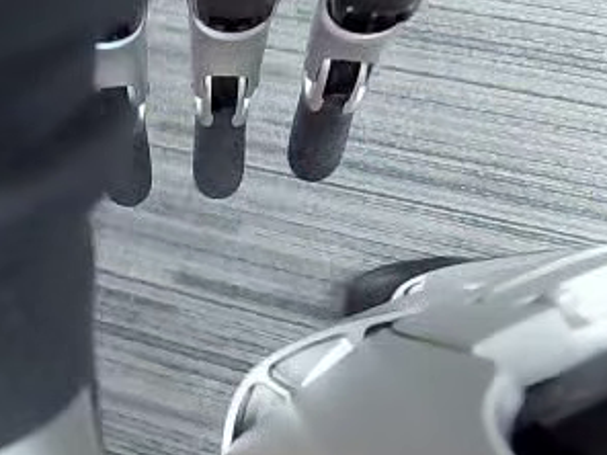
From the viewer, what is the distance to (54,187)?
0.154 ft

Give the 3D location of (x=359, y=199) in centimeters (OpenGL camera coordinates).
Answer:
(5.0, 2.4, -63.3)

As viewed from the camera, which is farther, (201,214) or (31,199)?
(201,214)

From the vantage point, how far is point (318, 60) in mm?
167

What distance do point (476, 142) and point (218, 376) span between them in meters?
0.321

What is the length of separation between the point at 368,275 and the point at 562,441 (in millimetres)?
547

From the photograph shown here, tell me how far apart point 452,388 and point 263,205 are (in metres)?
0.543

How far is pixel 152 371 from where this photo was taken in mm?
595

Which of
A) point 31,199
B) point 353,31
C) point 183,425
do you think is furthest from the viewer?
point 183,425

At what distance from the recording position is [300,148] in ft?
0.680

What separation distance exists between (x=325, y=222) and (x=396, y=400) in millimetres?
538

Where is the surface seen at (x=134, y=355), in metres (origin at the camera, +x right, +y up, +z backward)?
(-0.166, -0.126, -0.597)

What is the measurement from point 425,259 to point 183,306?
0.231 meters

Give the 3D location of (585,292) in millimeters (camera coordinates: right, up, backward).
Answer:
(42, -11, -109)

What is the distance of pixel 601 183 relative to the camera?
643mm

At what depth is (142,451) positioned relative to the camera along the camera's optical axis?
1.903 ft

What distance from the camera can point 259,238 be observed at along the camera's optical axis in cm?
62.2

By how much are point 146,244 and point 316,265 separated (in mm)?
169

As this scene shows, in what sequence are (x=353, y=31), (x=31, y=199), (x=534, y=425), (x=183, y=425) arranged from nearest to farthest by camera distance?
(x=31, y=199)
(x=534, y=425)
(x=353, y=31)
(x=183, y=425)

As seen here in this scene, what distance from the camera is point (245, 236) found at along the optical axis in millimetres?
622

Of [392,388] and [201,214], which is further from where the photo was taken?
[201,214]

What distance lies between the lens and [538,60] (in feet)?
2.167

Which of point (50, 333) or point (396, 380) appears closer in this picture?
point (50, 333)
